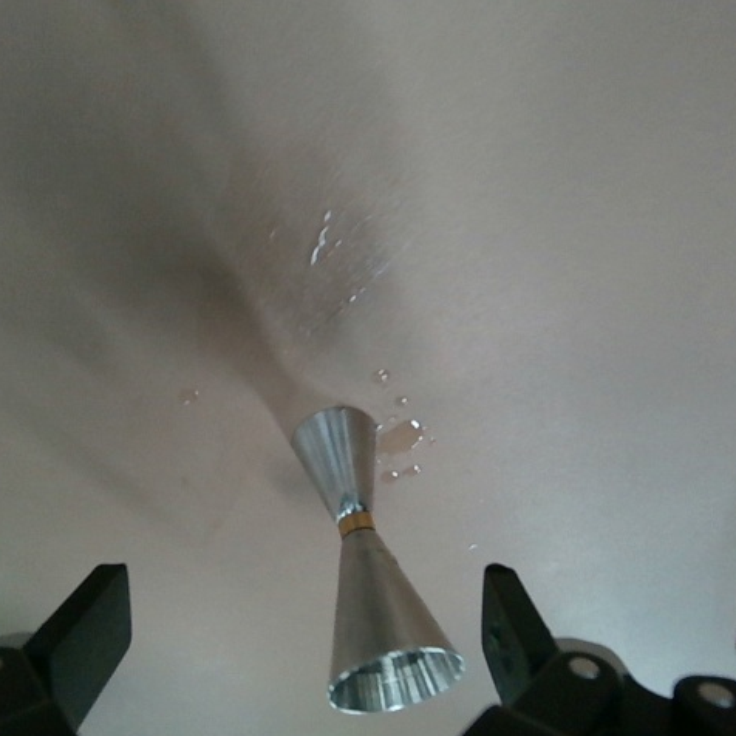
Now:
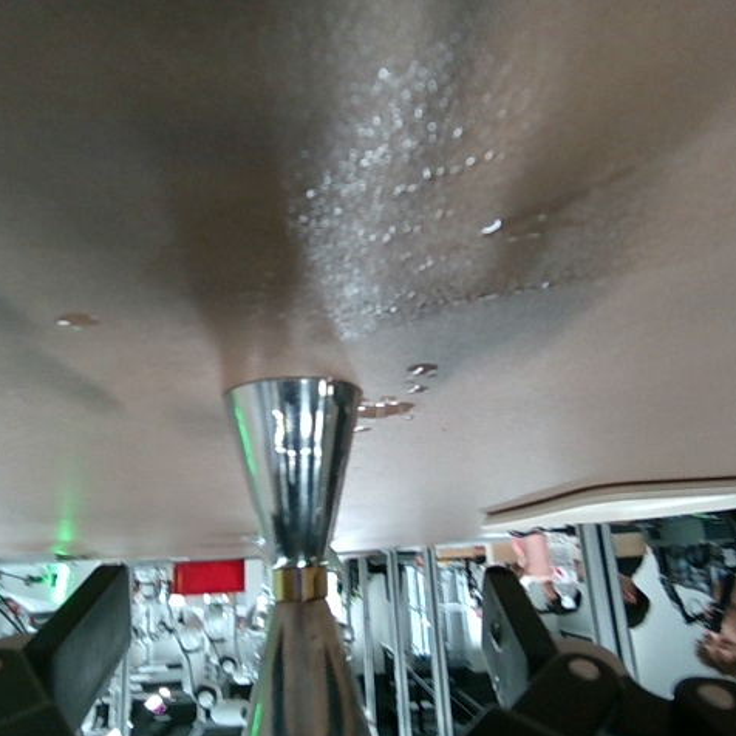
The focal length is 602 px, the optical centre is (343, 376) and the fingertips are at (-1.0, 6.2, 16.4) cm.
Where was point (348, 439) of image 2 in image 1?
[373, 451]
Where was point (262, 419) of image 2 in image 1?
[309, 445]
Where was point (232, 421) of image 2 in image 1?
[304, 465]
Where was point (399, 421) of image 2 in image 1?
[430, 449]
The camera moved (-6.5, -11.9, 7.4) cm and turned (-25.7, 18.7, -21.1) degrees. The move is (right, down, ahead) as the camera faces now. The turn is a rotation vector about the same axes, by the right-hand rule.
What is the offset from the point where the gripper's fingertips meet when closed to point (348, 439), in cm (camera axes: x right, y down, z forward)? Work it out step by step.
Same point in image 1: (373, 451)
Lens distortion: small
With the camera's turn undone = (373, 451) rotated by (25.7, -18.7, 21.1) degrees = (191, 142)
Parallax in y = 142 - 439 = -297 px
Pixels from centre = 142 - 376 = -234 px
Depth = (focal length · move down - pixels from centre · move ahead) / parallax = (602 · (-11.9) - (-234) · 7.4) / (-297) = (-7163.8 - (-1731.6)) / (-297) = -5432.2 / (-297) = 18.3 cm
Right of the camera = (x - centre x) · depth / focal length = (348 - 343) · 18.3 / 602 = 0.2 cm
Down from the camera = (y - centre y) · depth / focal length = (439 - 376) · 18.3 / 602 = 1.9 cm
Offset = (right, down, depth) - fingertips = (0.2, 1.9, 18.3) - (-1.0, 6.2, 16.4) = (1.2, -4.3, 1.9) cm
Is that point where the fingertips would close? no
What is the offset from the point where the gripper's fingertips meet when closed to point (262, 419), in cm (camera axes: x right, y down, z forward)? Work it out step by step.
Same point in image 1: (309, 445)
Lens distortion: small
With the camera's turn undone = (309, 445) rotated by (25.7, -18.7, 21.1) degrees = (122, 104)
Parallax in y = 104 - 419 = -315 px
Pixels from centre = 104 - 376 = -272 px
Depth = (focal length · move down - pixels from centre · move ahead) / parallax = (602 · (-11.9) - (-272) · 7.4) / (-315) = (-7163.8 - (-2012.8)) / (-315) = -5151 / (-315) = 16.4 cm
Right of the camera = (x - centre x) · depth / focal length = (262 - 343) · 16.4 / 602 = -2.2 cm
Down from the camera = (y - centre y) · depth / focal length = (419 - 376) · 16.4 / 602 = 1.2 cm
Offset = (right, down, depth) - fingertips = (-2.2, 1.2, 16.4) - (-1.0, 6.2, 16.4) = (-1.2, -5.0, 0.0) cm
Is that point where the fingertips would close? no
